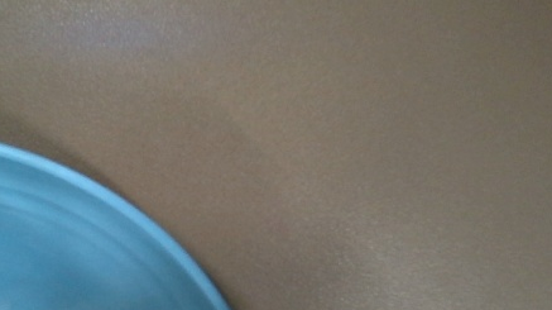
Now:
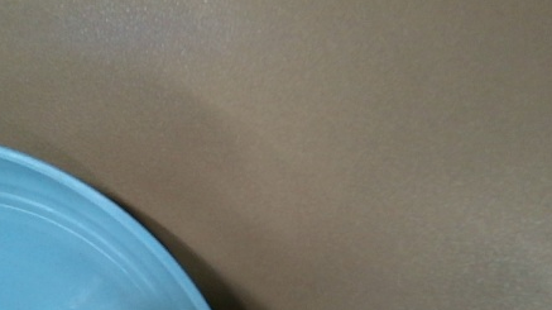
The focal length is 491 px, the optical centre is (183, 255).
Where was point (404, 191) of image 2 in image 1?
[328, 224]
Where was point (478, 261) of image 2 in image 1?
[379, 293]
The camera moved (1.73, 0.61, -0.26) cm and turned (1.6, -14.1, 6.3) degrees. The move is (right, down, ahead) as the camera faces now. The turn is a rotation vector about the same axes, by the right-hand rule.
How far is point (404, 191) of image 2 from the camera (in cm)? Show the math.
Same point in image 1: (328, 224)
Lens distortion: small
Corrected for the turn = (328, 224) rotated by (-1.6, 14.1, -6.3) degrees = (468, 210)
Parallax in x = 468 - 404 = 64 px
Pixels from centre = 468 - 183 = 285 px
Depth = (focal length * move right - pixels from centre * move ahead) / parallax = (491 * 1.73 - 285 * (-0.26)) / 64 = (849.43 - (-74.1)) / 64 = 923.53 / 64 = 14.4 cm
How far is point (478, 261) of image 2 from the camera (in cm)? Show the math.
Same point in image 1: (379, 293)
Lens distortion: small
Corrected for the turn = (379, 293) rotated by (-1.6, 14.1, -6.3) degrees = (543, 281)
Parallax in x = 543 - 478 = 65 px
Pixels from centre = 543 - 183 = 360 px
Depth = (focal length * move right - pixels from centre * move ahead) / parallax = (491 * 1.73 - 360 * (-0.26)) / 65 = (849.43 - (-93.6)) / 65 = 943.03 / 65 = 14.5 cm
